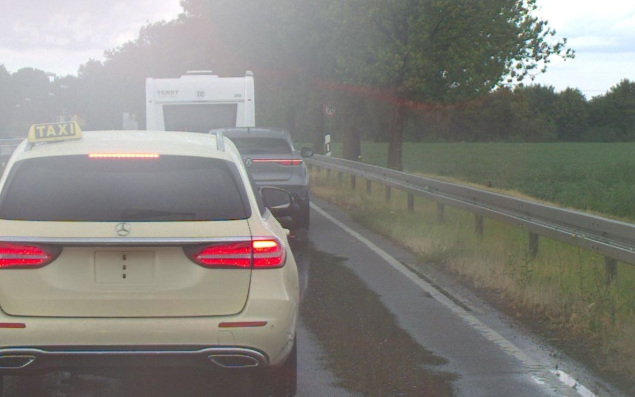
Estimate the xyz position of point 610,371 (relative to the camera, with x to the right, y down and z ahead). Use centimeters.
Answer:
(178, 105, 1218)

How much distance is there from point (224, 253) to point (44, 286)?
0.89 meters

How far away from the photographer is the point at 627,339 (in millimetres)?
13208

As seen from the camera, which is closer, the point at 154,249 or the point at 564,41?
the point at 154,249

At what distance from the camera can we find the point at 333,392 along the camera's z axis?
11.4 metres

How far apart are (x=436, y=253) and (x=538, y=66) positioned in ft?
139

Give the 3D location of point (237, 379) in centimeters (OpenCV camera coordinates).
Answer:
(-39, 87, 963)

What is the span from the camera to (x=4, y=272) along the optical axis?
31.5 feet

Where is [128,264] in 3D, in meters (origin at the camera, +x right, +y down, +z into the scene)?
(-0.92, 0.32, 9.64)

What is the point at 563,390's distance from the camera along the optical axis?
11.3 m

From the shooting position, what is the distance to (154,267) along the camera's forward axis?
383 inches

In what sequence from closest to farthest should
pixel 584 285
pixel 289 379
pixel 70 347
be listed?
pixel 70 347, pixel 289 379, pixel 584 285

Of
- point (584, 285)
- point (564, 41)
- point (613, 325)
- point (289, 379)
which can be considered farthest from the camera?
point (564, 41)

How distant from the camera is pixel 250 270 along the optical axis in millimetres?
9700

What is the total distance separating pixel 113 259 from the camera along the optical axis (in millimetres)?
9687

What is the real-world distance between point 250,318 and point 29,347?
1076mm

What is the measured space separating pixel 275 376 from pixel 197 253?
0.71m

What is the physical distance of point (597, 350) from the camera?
1312cm

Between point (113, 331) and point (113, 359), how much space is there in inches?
5.3

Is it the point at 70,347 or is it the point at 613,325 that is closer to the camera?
the point at 70,347

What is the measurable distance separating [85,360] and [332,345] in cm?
120

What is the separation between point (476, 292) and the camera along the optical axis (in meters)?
18.0

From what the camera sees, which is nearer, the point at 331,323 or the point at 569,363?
the point at 331,323
